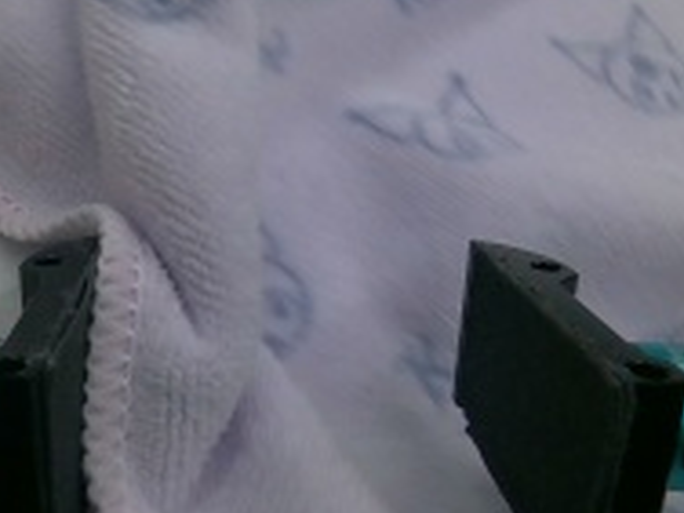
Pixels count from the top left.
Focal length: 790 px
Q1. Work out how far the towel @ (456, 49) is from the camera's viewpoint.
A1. 6.2 in

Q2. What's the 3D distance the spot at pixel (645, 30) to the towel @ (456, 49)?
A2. 2.0 in

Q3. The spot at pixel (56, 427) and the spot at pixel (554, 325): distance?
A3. 2.0 in

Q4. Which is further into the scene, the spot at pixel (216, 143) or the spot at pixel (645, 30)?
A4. The spot at pixel (645, 30)

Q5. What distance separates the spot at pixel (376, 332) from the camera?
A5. 4.3 in

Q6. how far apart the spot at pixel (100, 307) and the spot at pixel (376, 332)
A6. 1.5 in

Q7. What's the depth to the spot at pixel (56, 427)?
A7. 2.7 in

